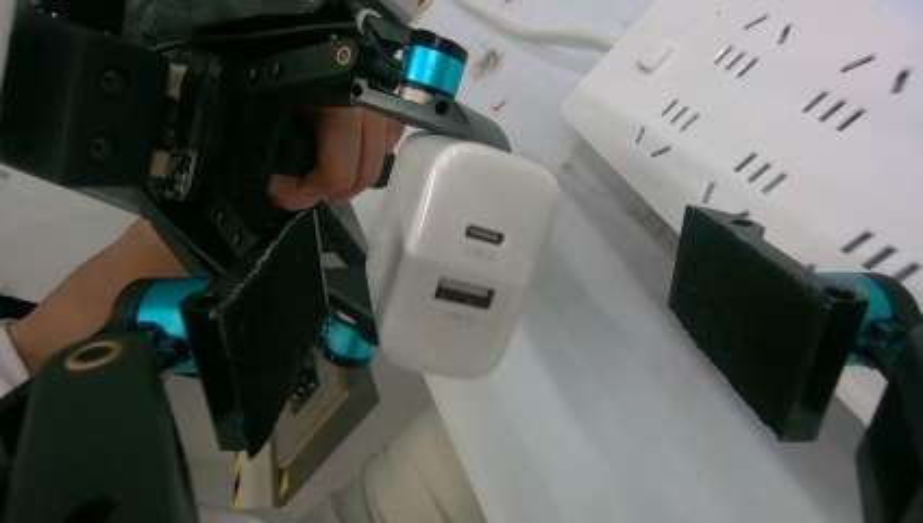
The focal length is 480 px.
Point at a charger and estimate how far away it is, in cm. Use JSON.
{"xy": [469, 208], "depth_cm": 9.2}
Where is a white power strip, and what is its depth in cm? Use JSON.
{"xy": [747, 105], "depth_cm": 16.1}
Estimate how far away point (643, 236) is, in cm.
20.6
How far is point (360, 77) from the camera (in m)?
0.135
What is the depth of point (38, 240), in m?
1.176
